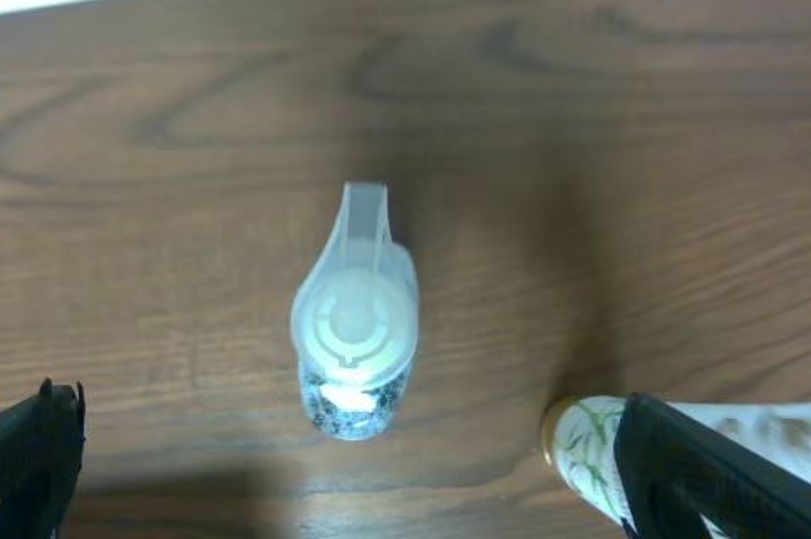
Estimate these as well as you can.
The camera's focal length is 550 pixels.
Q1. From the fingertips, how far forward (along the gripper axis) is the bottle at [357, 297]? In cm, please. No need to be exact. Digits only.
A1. 6

